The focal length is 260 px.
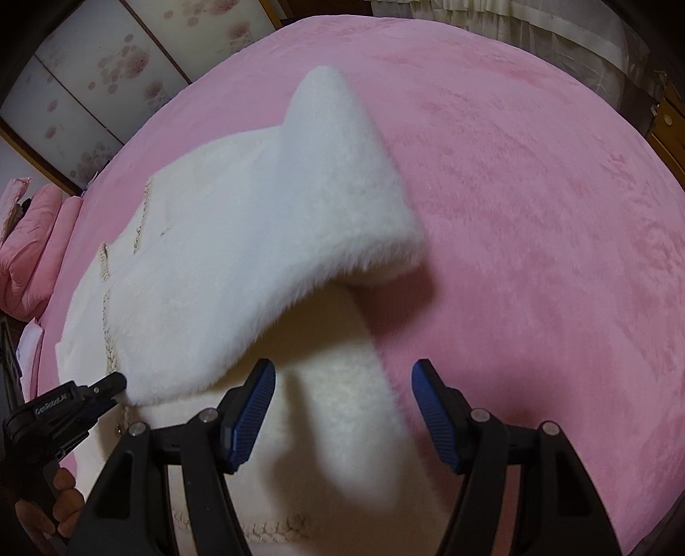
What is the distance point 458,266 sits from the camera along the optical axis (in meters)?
0.13

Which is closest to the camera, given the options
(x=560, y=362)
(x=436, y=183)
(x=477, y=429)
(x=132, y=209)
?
(x=477, y=429)

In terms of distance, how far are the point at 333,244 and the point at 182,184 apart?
0.25 m

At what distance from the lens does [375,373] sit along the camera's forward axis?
0.12 metres

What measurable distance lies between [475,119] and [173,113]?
0.89 meters

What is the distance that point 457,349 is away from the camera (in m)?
0.12

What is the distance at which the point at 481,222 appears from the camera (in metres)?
0.13

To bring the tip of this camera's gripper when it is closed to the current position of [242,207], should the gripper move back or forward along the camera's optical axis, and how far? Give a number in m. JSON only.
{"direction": "forward", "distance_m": 0.039}

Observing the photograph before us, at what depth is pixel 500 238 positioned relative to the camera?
12.5 centimetres

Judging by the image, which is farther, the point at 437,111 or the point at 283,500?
the point at 437,111

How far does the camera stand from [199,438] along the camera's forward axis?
6.1 centimetres

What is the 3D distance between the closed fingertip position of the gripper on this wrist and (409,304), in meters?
0.04

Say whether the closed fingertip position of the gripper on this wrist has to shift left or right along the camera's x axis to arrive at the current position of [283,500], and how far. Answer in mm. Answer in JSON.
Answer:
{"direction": "left", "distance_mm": 34}

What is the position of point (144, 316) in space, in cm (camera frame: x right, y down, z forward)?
(-16.3, 1.8, 16.9)

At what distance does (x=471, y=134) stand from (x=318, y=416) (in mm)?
209

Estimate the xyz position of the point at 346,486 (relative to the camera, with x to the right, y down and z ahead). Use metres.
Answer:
(0.001, 0.094, 0.104)

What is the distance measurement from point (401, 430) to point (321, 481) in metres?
0.05

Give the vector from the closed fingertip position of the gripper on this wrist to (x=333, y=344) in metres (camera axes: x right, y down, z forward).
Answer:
(-0.007, -0.011, 0.003)

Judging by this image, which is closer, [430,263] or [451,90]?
[430,263]

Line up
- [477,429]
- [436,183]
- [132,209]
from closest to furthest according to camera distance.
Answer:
[477,429], [436,183], [132,209]

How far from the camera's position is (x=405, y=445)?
0.344 ft

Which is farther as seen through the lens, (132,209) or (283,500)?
(132,209)

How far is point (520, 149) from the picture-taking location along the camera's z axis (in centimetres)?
13.5

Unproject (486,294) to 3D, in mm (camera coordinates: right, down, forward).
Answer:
(73, 0, 122)

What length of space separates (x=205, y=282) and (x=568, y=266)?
22.6cm

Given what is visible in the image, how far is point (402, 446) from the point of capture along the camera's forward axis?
0.10 m

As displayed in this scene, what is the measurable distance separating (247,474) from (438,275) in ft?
0.51
